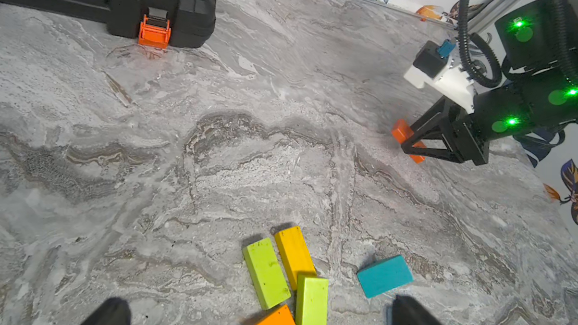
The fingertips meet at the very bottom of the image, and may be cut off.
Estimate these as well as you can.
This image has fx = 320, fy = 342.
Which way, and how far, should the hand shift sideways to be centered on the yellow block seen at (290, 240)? 32 mm to the right
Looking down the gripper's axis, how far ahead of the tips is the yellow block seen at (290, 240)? 216 mm
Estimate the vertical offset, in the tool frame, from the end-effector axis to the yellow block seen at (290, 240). 181 mm down
